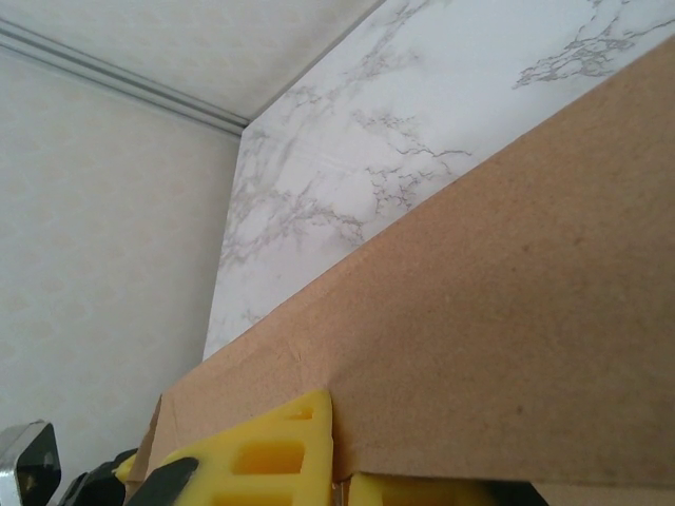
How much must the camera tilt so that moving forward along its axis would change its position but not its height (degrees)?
About 32 deg.
